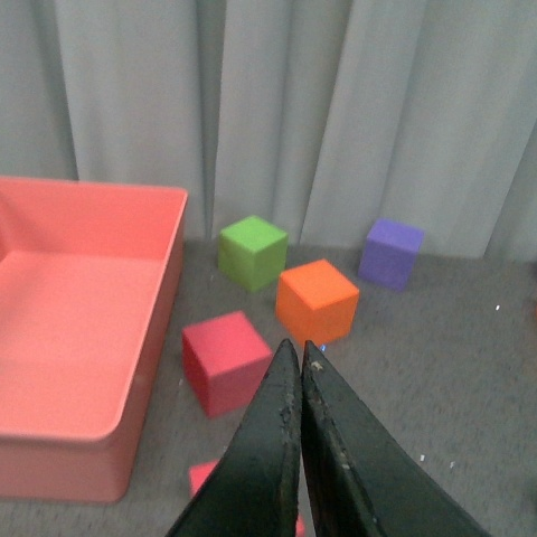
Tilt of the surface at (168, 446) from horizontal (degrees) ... 0°
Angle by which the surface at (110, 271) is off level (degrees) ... 2°
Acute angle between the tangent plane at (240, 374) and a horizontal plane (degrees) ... 90°
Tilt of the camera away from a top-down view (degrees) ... 56°
